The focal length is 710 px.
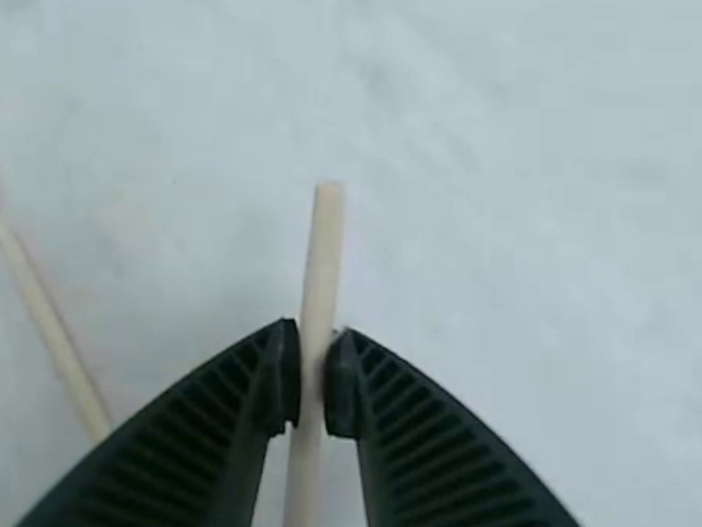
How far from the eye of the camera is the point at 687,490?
5.81 inches

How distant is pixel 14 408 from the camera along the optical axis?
0.18m

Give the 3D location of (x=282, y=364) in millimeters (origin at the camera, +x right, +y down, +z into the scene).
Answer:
(-12, 18, 127)

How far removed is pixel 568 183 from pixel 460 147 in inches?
0.96

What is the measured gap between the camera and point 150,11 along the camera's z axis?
17.4 cm

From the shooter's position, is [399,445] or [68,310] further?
[68,310]

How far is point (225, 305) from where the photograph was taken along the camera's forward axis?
0.17 m

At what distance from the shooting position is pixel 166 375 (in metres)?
0.17

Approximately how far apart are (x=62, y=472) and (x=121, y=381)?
2.9 cm

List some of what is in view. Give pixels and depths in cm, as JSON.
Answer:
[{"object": "wooden chopstick", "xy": [325, 261], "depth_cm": 15.3}, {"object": "white desk", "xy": [591, 103], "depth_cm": 15.0}]

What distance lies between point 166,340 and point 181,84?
0.205ft

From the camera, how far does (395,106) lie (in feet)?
0.52

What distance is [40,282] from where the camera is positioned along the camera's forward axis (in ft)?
0.60

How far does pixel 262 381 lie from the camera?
0.389 feet

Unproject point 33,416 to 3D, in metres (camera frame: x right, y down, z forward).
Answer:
(-0.081, 0.039, 0.183)

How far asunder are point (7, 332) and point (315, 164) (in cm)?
9.3

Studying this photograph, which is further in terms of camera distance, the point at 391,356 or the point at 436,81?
the point at 436,81
